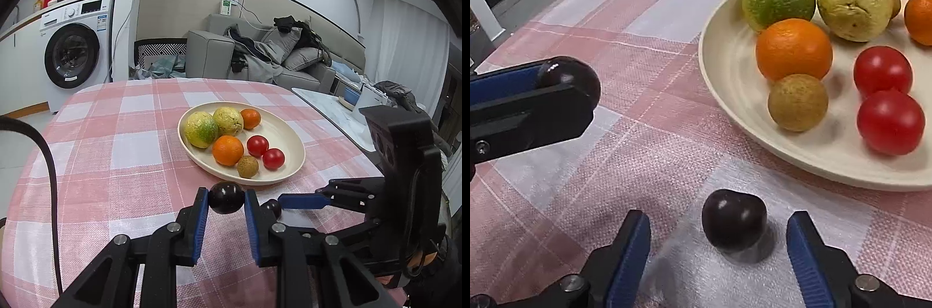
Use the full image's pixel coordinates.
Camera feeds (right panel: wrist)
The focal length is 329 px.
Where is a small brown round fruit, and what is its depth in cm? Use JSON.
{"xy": [798, 100], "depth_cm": 13.9}
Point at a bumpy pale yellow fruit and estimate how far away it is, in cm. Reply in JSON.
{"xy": [855, 3], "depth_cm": 16.0}
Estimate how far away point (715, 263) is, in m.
0.128
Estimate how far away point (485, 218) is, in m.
0.164
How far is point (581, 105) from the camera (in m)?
0.102
